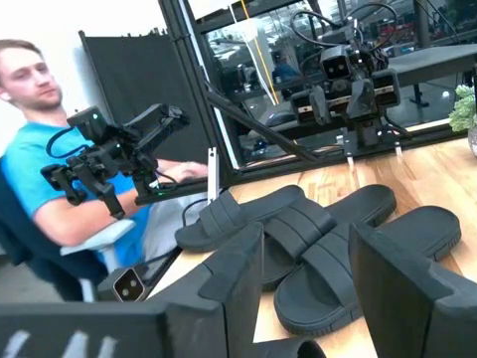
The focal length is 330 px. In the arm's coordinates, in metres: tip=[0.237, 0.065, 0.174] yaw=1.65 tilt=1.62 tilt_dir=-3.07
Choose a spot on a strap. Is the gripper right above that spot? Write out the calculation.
Strap: pixel (303, 223)
Going straight down, the gripper lands: below the picture
Offset right in the picture: about -0.015 m
Offset up in the picture: about 0.278 m
Picture right, in the arm's axes = (cos(yaw), sin(yaw)) = (cos(1.65), sin(1.65)) = (-0.079, 0.997)
Picture up, in the arm's axes = (-sin(yaw), cos(yaw)) = (-0.997, -0.079)
Move = offset right * picture right + offset up * picture up = -0.015 * (-0.079, 0.997) + 0.278 * (-0.997, -0.079) = (-0.276, -0.037) m
New position = tip + move = (0.237, 0.065) + (-0.276, -0.037) = (-0.039, 0.028) m
Distance to move = sqrt((-0.276)^2 + (-0.037)^2) = 0.278 m
Lined up (within 0.02 m)? 0.278 >= 0.02, so no
